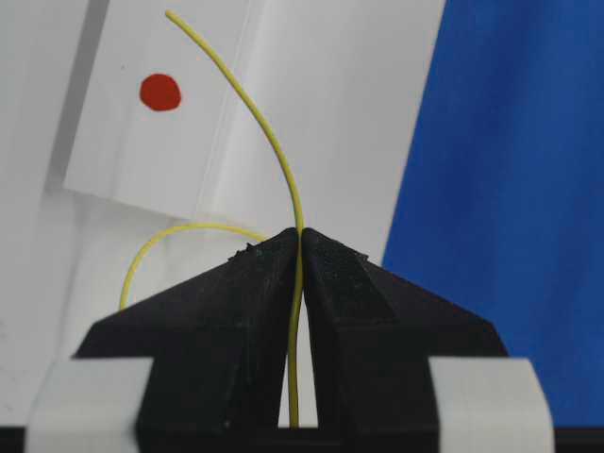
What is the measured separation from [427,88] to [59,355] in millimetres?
208

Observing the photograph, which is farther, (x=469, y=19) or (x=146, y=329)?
(x=469, y=19)

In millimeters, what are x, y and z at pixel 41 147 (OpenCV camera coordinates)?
(-108, -32, 260)

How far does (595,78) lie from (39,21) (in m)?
0.260

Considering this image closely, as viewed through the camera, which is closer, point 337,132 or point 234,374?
point 234,374

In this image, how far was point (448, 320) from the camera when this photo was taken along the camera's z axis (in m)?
0.080

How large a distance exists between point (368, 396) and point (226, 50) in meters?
0.208

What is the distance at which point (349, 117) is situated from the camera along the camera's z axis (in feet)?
0.915

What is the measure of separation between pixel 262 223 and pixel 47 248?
9.5cm

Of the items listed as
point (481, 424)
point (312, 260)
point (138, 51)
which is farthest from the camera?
point (138, 51)

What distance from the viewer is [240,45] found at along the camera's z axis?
25.4 centimetres

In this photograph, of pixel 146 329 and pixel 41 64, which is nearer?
pixel 146 329

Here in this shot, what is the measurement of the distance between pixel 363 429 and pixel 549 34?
28.1 centimetres

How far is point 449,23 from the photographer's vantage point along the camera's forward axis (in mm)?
286

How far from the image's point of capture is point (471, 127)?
11.39 inches

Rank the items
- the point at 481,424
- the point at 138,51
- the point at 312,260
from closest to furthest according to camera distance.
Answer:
the point at 481,424, the point at 312,260, the point at 138,51

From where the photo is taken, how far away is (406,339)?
75 mm

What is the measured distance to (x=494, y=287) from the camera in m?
0.292

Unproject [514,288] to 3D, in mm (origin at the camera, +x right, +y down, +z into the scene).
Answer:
(109, 32, 293)

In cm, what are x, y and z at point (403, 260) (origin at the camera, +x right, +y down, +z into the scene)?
(5.4, 1.8, 28.8)

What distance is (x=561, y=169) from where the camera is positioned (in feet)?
0.964

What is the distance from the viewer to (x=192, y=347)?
2.85 inches

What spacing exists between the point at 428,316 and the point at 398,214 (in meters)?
0.208
